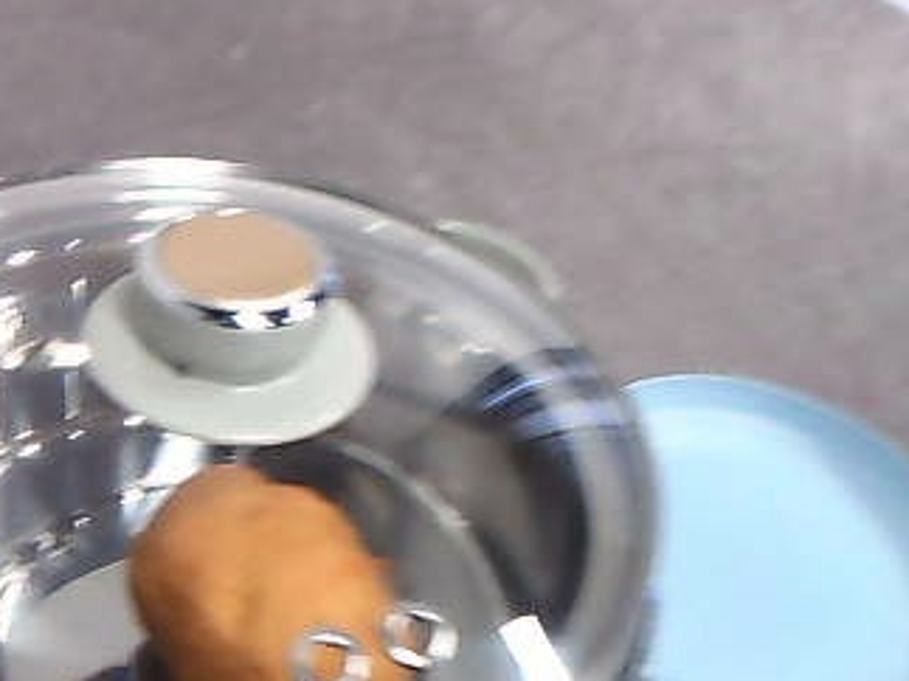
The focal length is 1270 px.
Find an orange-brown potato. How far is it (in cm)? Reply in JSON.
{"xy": [249, 561], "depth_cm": 36.4}
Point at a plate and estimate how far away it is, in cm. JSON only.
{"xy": [837, 623], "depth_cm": 53.2}
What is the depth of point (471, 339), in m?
0.429
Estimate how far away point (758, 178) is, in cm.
79.7
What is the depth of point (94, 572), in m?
0.437
